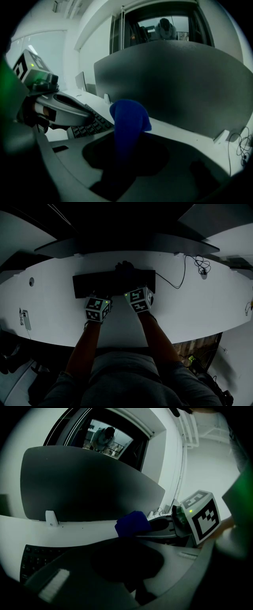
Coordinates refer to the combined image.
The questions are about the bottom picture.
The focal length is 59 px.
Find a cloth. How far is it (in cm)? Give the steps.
Location: (132, 522)
Endpoints: (115, 529), (147, 519)
Size in pixels = √((147 - 115)² + (529 - 519)²) = 34 px
Actual size ≈ 8.7 cm
Distance = focal length · actual size / size in pixels = 59 · 8.7 / 34 = 15.1 cm
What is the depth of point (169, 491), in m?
0.773
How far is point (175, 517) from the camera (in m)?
0.118
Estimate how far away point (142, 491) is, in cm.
30.3
